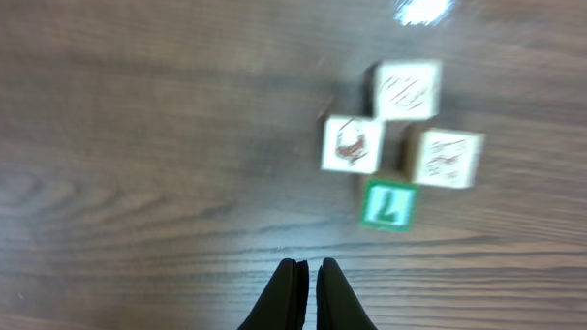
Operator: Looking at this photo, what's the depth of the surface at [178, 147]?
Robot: 21.5 cm
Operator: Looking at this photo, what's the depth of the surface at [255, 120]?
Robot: 20.6 cm
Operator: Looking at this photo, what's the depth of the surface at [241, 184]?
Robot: 21.7 cm
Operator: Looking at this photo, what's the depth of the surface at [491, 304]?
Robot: 22.0 cm
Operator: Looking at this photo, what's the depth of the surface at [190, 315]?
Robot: 24.8 cm
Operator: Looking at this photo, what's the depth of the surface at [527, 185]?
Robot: 19.8 cm
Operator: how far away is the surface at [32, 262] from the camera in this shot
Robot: 24.9 cm
